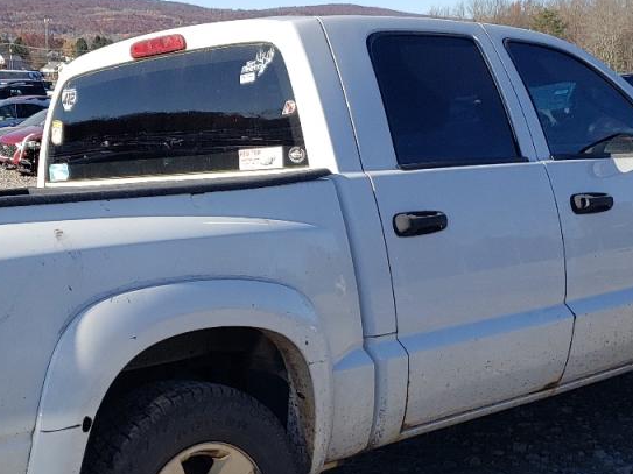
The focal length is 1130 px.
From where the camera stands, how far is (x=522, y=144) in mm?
4462

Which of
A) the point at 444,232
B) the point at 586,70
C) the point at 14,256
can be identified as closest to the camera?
the point at 14,256

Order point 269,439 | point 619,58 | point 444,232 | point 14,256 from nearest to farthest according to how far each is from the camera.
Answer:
1. point 14,256
2. point 269,439
3. point 444,232
4. point 619,58

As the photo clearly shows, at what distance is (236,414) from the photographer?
3.23 meters

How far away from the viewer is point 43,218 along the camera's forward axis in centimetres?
295

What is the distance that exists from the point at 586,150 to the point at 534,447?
4.92 feet

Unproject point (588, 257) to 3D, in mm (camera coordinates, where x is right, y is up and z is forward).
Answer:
(1053, -88, 4553)

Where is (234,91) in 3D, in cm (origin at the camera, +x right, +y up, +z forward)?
(-30, 53, 411)

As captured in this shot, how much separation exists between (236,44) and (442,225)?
993 mm

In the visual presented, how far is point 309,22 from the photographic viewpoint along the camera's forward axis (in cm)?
399

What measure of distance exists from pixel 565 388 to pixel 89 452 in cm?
228

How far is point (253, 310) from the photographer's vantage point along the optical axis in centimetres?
330

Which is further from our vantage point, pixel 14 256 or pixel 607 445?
pixel 607 445

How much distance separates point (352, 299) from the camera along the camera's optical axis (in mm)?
3634

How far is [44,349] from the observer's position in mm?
2815

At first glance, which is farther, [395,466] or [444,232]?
[395,466]

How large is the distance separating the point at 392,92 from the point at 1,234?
5.70 ft

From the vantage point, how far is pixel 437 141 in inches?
164

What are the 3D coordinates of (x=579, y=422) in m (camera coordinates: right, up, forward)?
(1.32, -0.94, 5.83)

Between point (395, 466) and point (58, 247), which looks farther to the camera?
point (395, 466)

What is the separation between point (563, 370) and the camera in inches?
178

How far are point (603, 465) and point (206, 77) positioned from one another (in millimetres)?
2545

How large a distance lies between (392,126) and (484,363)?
906mm
